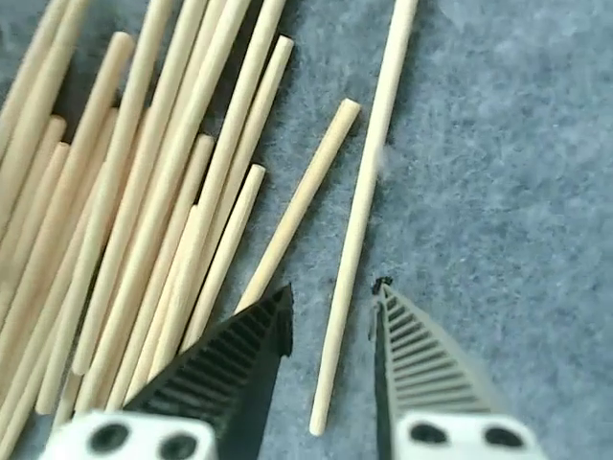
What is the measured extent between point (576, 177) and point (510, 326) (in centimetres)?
5.0

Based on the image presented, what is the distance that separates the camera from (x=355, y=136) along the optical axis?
0.427ft

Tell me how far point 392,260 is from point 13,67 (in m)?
0.137

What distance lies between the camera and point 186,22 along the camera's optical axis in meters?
0.122

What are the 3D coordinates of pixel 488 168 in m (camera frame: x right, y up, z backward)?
(0.054, 0.018, -0.128)

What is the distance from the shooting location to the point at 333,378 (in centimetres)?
15.4

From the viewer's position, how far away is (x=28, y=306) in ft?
0.517

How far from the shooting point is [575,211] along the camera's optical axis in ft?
0.422

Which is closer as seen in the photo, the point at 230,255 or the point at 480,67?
the point at 480,67

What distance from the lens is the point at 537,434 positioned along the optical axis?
0.151 metres

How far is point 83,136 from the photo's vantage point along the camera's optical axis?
13.4 cm

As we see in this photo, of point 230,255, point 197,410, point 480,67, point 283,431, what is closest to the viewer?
point 197,410

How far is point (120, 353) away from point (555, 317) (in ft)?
0.491

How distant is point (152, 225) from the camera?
14.0 cm

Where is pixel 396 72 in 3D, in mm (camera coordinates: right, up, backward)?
(25, 43, -120)

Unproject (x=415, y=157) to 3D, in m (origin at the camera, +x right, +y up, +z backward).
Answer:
(0.033, 0.022, -0.130)

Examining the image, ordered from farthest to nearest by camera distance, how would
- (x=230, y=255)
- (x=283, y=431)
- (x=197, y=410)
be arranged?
1. (x=283, y=431)
2. (x=230, y=255)
3. (x=197, y=410)

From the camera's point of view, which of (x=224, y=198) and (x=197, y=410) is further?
(x=224, y=198)

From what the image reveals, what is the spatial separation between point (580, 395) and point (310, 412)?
0.093m

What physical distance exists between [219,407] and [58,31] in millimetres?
118

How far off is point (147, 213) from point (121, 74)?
4.3 cm

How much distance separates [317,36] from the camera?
124 millimetres

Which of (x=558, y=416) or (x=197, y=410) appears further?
(x=558, y=416)
